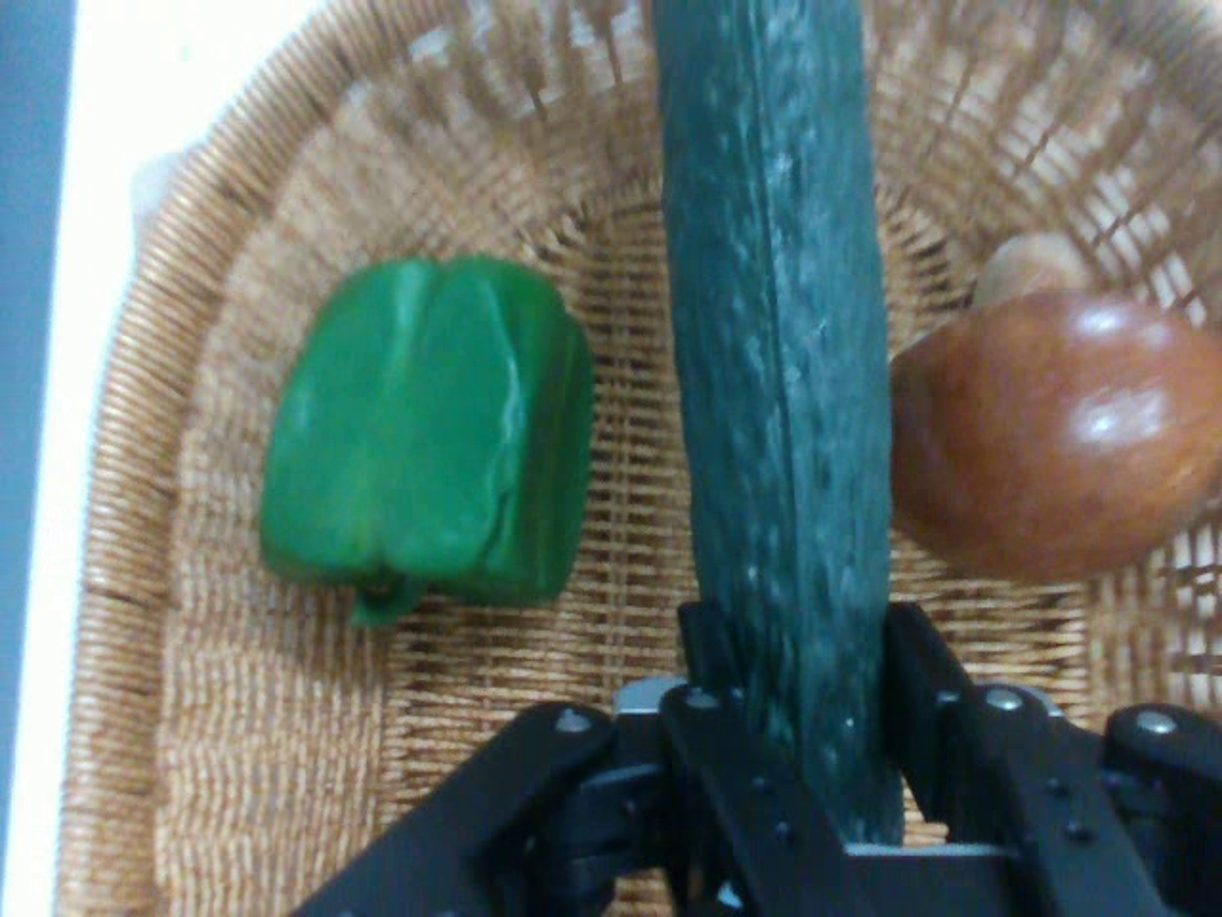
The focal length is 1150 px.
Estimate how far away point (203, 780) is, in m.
0.294
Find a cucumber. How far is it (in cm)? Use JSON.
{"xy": [774, 344], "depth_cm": 16.5}
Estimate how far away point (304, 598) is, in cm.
30.9
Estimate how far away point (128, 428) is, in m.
0.284
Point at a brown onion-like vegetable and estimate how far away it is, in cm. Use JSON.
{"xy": [1051, 449], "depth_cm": 22.6}
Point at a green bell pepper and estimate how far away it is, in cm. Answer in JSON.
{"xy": [430, 430], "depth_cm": 26.4}
